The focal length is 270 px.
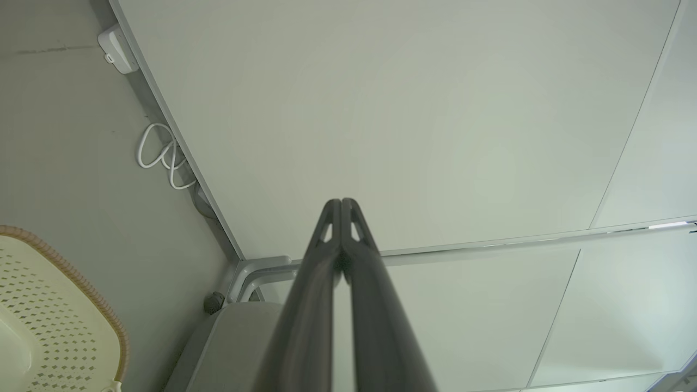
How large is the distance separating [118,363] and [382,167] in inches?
26.17

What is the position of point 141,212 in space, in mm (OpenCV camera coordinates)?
(-508, 62, 641)

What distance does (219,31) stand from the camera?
1.887 ft

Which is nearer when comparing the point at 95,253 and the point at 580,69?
the point at 95,253

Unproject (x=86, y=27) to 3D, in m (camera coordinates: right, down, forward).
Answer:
(-0.569, -0.348, 0.541)

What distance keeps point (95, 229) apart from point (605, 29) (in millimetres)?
1172

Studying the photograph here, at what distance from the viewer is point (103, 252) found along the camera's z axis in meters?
0.533

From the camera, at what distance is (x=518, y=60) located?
60.1cm

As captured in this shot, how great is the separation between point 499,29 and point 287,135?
0.551 metres

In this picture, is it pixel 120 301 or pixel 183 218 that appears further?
pixel 183 218

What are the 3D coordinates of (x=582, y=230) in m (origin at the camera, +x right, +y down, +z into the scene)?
(0.780, 0.144, 0.863)

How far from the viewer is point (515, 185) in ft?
2.557

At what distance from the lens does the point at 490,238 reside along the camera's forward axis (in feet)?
2.922

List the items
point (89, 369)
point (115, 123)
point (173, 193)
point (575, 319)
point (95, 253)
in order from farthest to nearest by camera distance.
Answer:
point (575, 319), point (173, 193), point (115, 123), point (95, 253), point (89, 369)

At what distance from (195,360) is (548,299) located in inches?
48.83

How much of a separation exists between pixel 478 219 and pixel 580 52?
50.3cm

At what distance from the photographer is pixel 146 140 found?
679 mm

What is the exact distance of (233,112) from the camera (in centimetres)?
67.2

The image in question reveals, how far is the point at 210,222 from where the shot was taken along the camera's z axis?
35.99 inches

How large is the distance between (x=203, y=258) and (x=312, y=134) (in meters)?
0.545

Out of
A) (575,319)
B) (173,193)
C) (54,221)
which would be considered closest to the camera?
(54,221)

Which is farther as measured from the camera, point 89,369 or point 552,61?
point 552,61

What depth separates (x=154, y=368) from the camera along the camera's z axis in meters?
0.608
